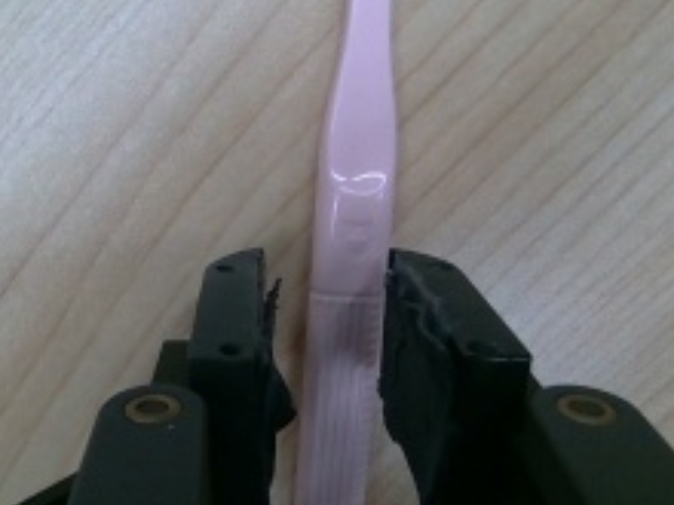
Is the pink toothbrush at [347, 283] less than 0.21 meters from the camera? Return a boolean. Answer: true
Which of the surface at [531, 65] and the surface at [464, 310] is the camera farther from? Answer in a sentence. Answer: Comparing how far the surface at [531, 65] and the surface at [464, 310] are from the camera, the farther is the surface at [531, 65].
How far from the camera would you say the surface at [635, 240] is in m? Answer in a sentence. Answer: The distance from the camera to the surface at [635, 240] is 0.122 meters.
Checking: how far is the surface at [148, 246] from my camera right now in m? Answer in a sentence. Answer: The camera is separated from the surface at [148, 246] by 0.108 meters.
